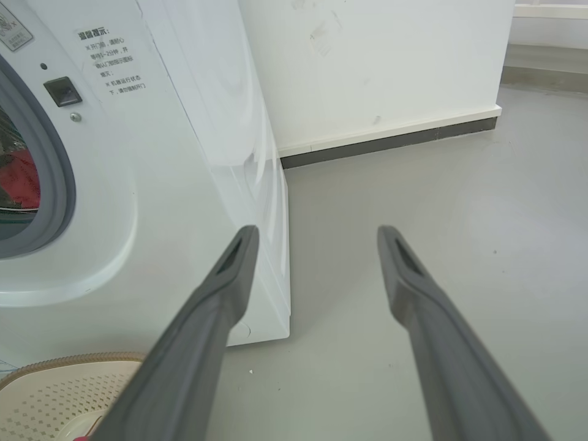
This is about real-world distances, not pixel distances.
the spot at pixel [65, 211] distance from the spot at pixel [386, 82]: 79.6cm
depth to the spot at pixel [377, 128]: 91.6cm
real distance the spot at pixel [383, 331] to the spot at pixel [377, 128]: 62.1cm
the spot at pixel [383, 331] vs the spot at pixel [323, 135] farther: The spot at pixel [323, 135]
the spot at pixel [467, 139] vs the spot at pixel [65, 211] farther: The spot at pixel [467, 139]
the spot at pixel [522, 131] depth estimate: 90.1cm
3D dist the spot at pixel [522, 131] to the spot at pixel [323, 135]: 63.9cm
the spot at pixel [386, 82] camera range: 82.5cm
